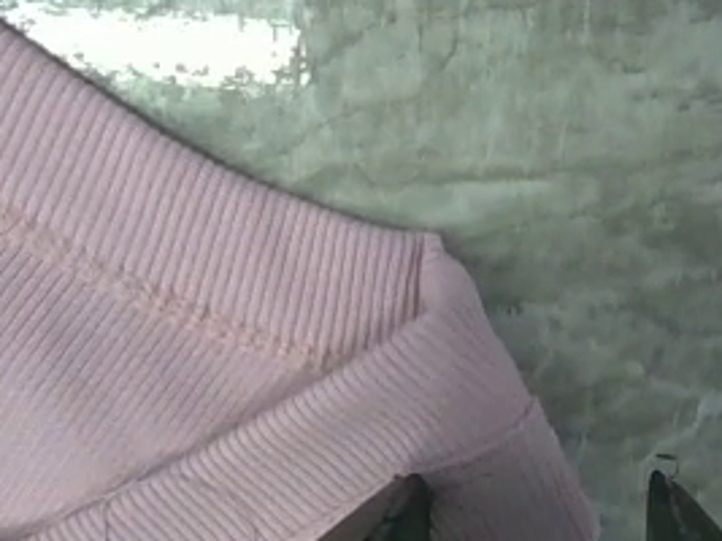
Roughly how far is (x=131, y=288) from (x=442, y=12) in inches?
2.27

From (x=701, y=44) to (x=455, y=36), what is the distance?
34 mm

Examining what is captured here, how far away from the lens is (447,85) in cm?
14.9

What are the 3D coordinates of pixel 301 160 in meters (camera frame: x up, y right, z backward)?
(0.015, -0.008, -0.153)

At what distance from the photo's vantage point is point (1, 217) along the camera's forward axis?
157mm

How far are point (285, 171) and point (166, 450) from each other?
0.046 meters

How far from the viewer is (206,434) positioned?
0.163 metres

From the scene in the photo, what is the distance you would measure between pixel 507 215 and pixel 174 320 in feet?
0.162

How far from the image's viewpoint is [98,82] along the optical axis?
6.06 inches

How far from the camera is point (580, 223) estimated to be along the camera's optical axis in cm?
15.1

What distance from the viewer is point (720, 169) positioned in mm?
147

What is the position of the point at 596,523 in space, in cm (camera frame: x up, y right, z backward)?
(-3.9, 3.6, -15.9)

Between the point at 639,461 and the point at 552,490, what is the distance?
0.047 ft

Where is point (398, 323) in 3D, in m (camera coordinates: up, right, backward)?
(-0.008, 0.006, -0.154)

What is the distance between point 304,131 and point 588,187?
0.131 feet

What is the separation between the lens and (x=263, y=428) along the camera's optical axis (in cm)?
16.0

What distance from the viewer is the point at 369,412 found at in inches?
6.11

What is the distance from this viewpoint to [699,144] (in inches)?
5.77
